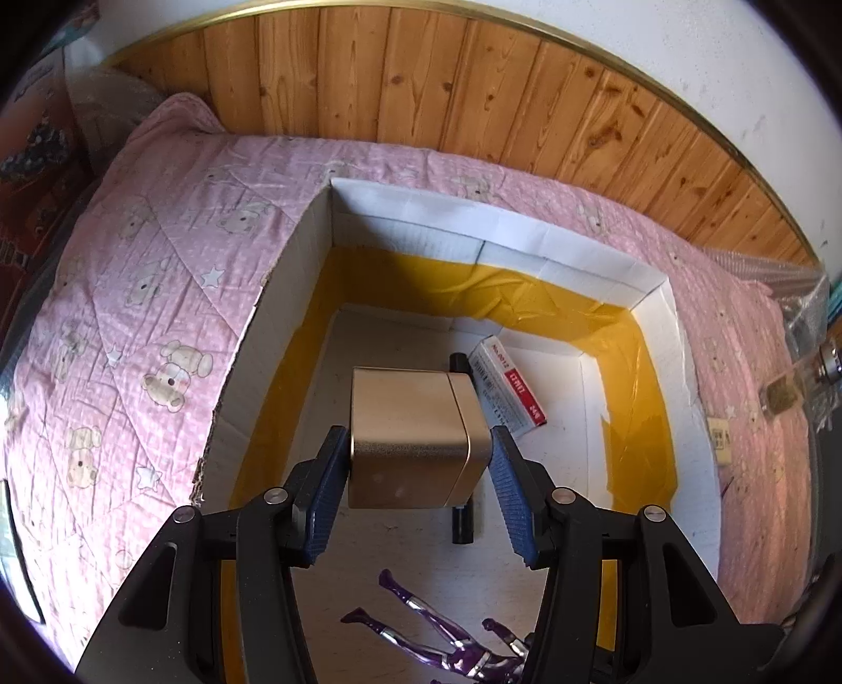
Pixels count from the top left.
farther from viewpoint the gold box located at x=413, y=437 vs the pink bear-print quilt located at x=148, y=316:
pink bear-print quilt
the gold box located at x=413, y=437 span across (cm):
5.0
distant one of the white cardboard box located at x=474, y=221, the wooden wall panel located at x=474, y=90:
wooden wall panel
